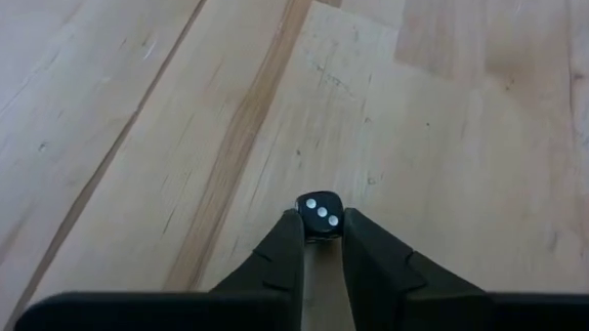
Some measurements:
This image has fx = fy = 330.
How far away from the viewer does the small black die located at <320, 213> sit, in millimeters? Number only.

104

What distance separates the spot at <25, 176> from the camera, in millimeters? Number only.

105

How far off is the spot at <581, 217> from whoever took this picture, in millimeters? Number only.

131

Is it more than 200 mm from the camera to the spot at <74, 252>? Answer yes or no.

no

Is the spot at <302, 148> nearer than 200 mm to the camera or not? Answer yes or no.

yes

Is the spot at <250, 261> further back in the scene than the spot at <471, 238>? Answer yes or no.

no

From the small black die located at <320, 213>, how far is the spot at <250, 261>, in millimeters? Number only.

39

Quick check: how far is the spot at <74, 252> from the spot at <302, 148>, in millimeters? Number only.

81

